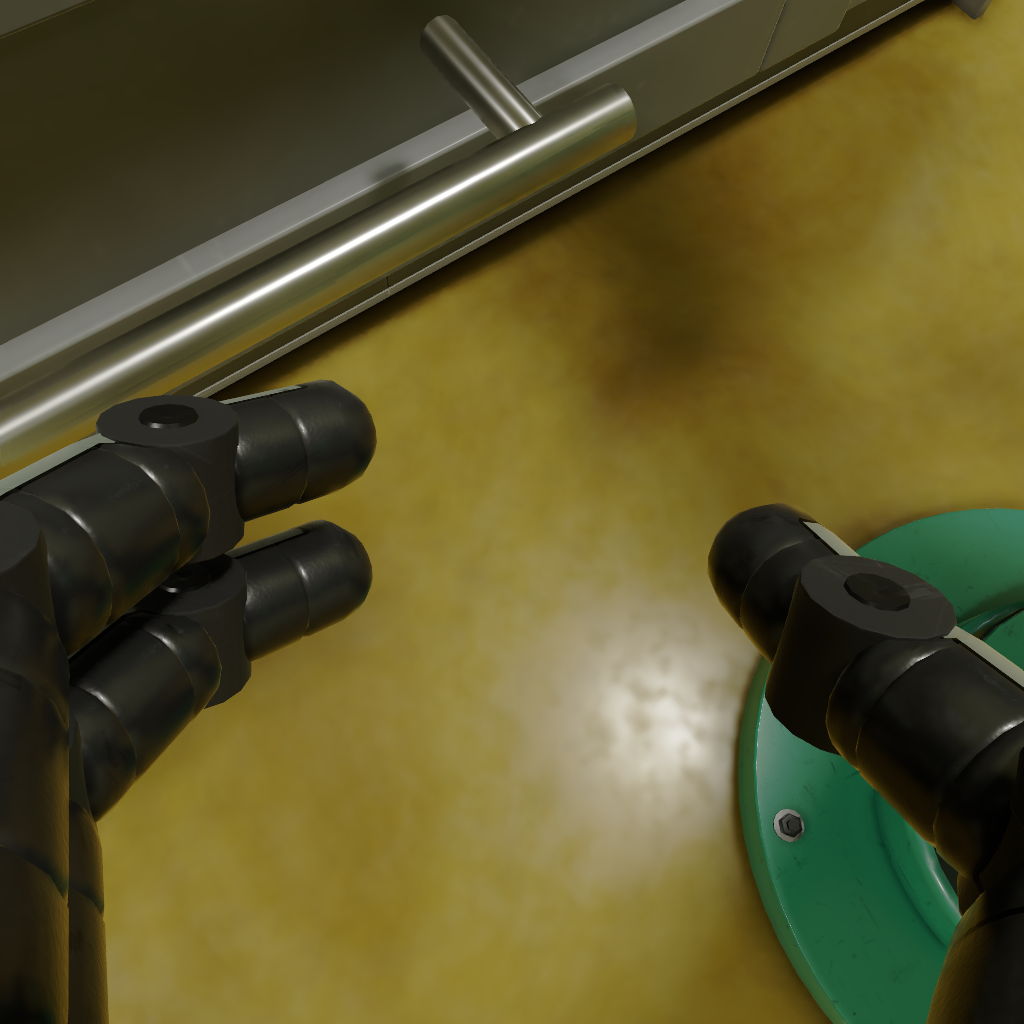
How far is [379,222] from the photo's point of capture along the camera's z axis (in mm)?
156

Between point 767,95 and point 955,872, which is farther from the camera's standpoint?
point 767,95

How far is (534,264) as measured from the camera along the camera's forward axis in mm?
949

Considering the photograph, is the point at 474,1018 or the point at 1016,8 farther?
the point at 1016,8

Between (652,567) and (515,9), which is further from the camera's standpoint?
(652,567)

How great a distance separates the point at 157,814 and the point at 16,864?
767 millimetres

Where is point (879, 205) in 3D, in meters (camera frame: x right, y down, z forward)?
(0.436, -0.363, 1.007)

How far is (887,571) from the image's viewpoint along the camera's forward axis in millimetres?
108

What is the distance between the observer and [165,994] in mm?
679

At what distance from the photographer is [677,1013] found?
694 mm

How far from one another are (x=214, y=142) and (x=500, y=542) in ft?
2.174

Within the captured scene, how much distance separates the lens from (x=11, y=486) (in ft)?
0.274

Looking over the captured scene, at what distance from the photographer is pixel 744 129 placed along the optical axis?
3.403 ft

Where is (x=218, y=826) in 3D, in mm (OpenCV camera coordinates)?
(-251, 269, 725)

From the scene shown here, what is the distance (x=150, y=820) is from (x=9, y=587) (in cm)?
75.0

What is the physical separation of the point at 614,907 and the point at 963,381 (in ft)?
2.163

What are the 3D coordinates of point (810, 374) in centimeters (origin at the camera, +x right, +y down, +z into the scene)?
(32.3, -14.9, 91.8)

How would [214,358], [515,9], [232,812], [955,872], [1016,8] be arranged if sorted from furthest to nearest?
[1016,8], [232,812], [955,872], [515,9], [214,358]

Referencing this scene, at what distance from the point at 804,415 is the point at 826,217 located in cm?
26.8

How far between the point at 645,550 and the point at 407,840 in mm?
346

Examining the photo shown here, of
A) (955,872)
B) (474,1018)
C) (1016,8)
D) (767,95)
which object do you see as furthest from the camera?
(1016,8)

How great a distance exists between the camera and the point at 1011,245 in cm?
99.6

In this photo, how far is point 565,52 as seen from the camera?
223 mm
